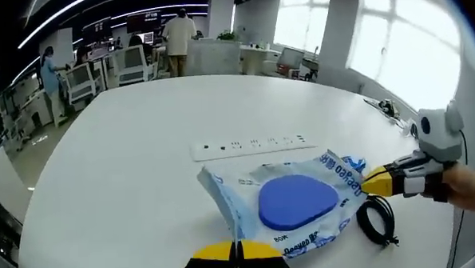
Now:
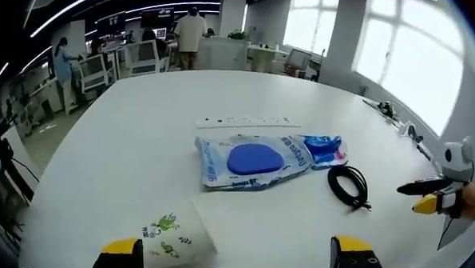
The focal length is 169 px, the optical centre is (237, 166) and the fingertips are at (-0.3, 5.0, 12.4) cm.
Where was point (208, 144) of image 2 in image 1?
[222, 182]
